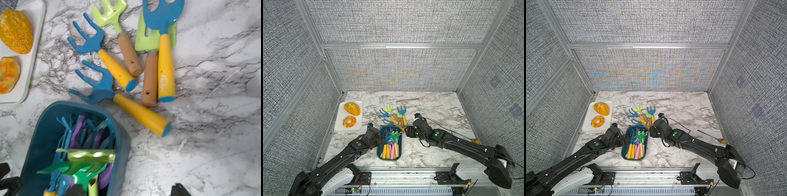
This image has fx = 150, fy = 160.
### Measure how far the storage box seen at 32,146 is from the gripper's fingertips.
a. 210 mm b. 372 mm c. 119 mm
a

### Is the green rake seen at 82,168 on the gripper's line, within 50 mm?
a. Yes b. No
b

